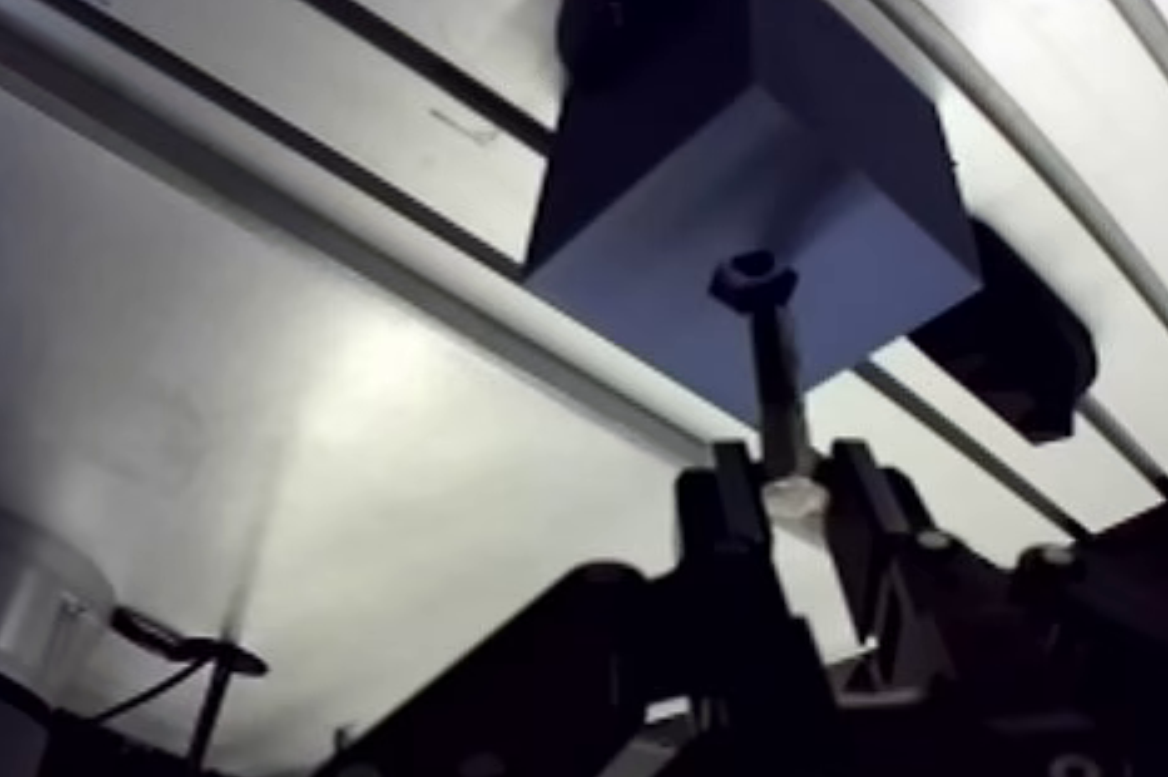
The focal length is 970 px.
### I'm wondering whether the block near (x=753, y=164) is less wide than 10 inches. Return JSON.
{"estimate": true}

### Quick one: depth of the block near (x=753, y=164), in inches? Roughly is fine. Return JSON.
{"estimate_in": 7}

